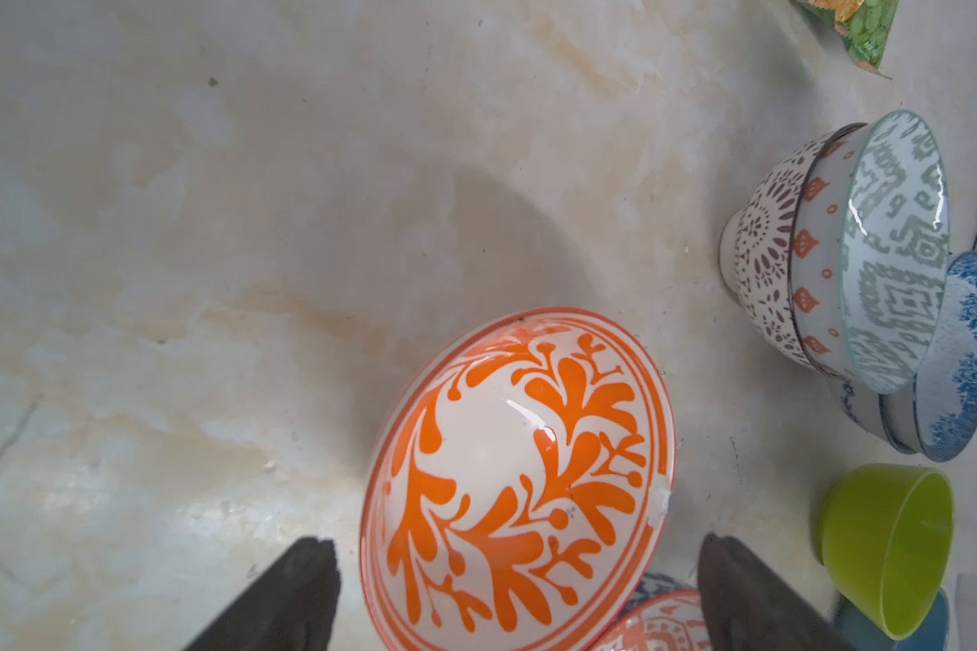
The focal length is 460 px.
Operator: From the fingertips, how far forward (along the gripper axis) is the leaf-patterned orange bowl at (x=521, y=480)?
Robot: About 72 mm.
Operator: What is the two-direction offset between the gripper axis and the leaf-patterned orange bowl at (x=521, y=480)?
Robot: 9 mm right / 65 mm down.
